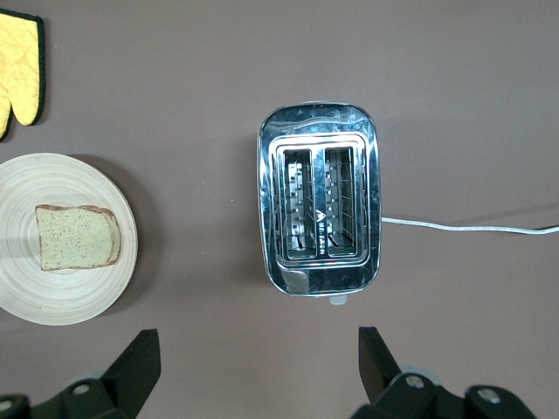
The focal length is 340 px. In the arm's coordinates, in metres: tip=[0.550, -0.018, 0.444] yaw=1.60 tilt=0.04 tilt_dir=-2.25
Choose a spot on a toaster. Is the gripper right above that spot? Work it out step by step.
Toaster: at (319, 174)
Where the gripper would land: (277, 237)
Gap right in the image ≈ 0.054 m
Gap up in the image ≈ 0.080 m
Image right, in the arm's axes = (cos(yaw), sin(yaw)) = (cos(1.60), sin(1.60)) = (-0.029, 1.000)
Image up, in the arm's axes = (-sin(yaw), cos(yaw)) = (-1.000, -0.029)
Move = gap right · image right + gap up · image up = 0.054 · (-0.029, 1.000) + 0.080 · (-1.000, -0.029) = (-0.082, 0.052) m
Goal = tip + move = (0.550, -0.018) + (-0.082, 0.052) = (0.468, 0.034) m
Length of the move = √((-0.082)² + 0.052²) = 0.097 m
Lined up (within 0.02 m)? 0.097 ≥ 0.02, so no
